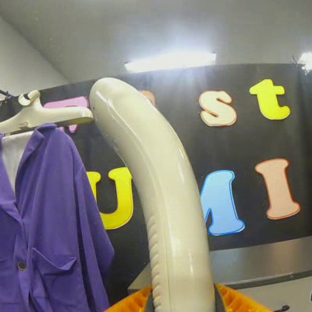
The spot at pixel (292, 220) is how far from the steamer seen at (172, 228)? Round it.
=> 102 centimeters
what depth is the shirt seen at (38, 228) at
Round it.
=> 51 centimeters
Let me know the depth of the steamer seen at (172, 228). Round it.
=> 12 centimeters
